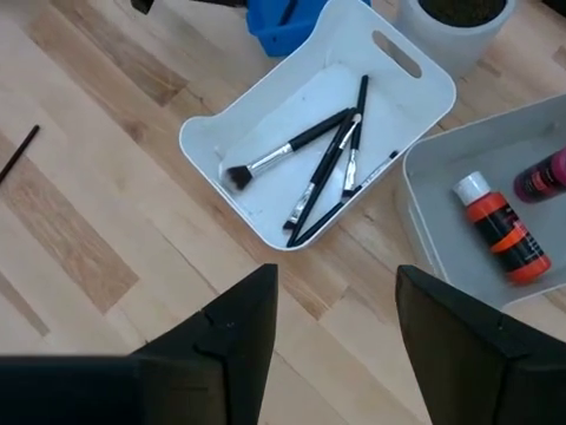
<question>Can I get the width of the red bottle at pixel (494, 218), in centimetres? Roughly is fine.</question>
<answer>approx. 3 cm</answer>
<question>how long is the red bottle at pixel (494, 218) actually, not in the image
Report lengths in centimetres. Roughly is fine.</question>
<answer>approx. 10 cm</answer>
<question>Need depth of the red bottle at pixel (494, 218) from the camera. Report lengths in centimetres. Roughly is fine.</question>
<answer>approx. 32 cm</answer>
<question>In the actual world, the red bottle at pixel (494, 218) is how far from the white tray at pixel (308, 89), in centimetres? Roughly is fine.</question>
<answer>approx. 21 cm</answer>
